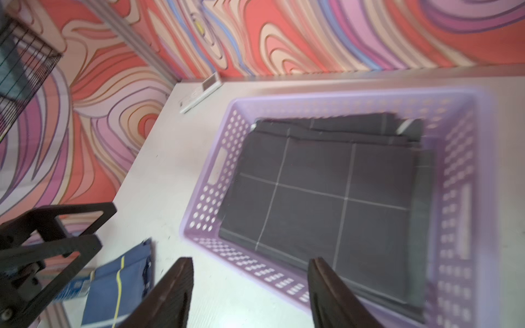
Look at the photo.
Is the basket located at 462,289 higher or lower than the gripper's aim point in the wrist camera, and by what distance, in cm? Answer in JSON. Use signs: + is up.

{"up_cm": -7.1}

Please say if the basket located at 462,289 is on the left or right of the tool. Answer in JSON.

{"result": "right"}

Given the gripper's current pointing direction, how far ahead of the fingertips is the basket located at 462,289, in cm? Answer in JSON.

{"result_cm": 3.4}

